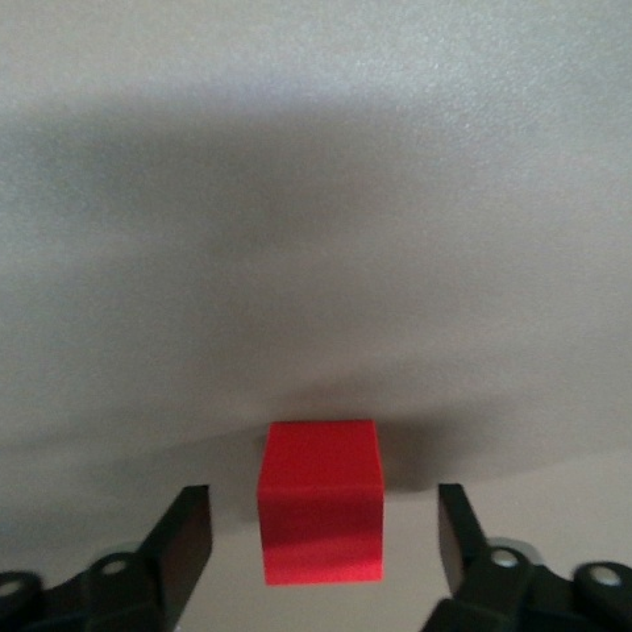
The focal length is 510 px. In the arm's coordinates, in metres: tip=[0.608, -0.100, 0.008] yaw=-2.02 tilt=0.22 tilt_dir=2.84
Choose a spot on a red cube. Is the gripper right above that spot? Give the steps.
Red cube: pixel (321, 500)
Where the gripper would land: (323, 503)
Error right in the picture ~ 0.000 m
Error up in the picture ~ 0.016 m
Picture right, in the arm's axes = (cos(yaw), sin(yaw)) = (cos(-2.02), sin(-2.02)) = (-0.434, -0.901)
Picture up, in the arm's axes = (-sin(yaw), cos(yaw)) = (0.901, -0.434)
Move = error right * picture right + error up * picture up = 0.000 * (-0.434, -0.901) + 0.016 * (0.901, -0.434) = (0.014, -0.007) m
Target = tip + move = (0.608, -0.100) + (0.014, -0.007) = (0.622, -0.107) m
Length of the move = sqrt(0.014**2 + (-0.007)**2) = 0.016 m
Lined up (within 0.02 m)? 0.016 < 0.02, so yes
